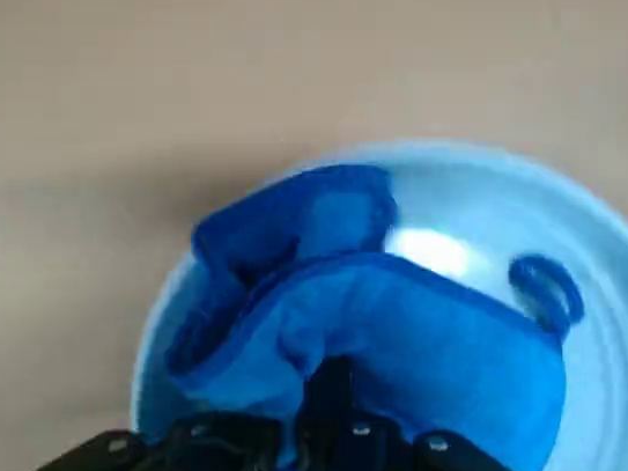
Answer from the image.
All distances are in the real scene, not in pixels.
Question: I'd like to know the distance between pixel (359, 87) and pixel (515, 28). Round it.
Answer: It's about 0.06 m.

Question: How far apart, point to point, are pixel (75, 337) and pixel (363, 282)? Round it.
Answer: Estimated: 0.13 m.

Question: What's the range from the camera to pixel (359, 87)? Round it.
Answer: Looks like 0.16 m.

